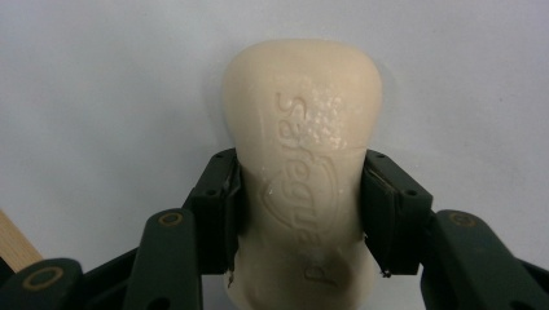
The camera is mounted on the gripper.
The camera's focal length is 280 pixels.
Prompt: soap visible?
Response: Yes.

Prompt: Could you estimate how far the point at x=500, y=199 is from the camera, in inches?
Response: 4.6

